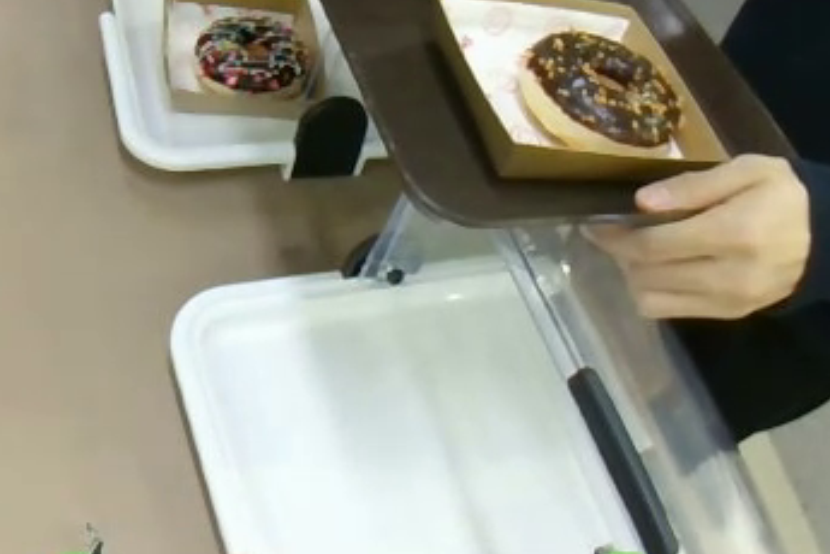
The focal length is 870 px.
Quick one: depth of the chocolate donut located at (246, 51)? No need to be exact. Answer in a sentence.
Along the camera's viewing axis, the chocolate donut located at (246, 51) is 68 cm out.
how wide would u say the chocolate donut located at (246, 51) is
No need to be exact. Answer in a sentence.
The width across the chocolate donut located at (246, 51) works out to 9 cm.
